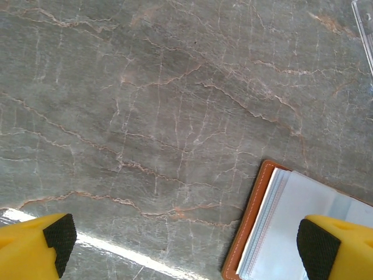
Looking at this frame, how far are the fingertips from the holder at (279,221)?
~127 mm
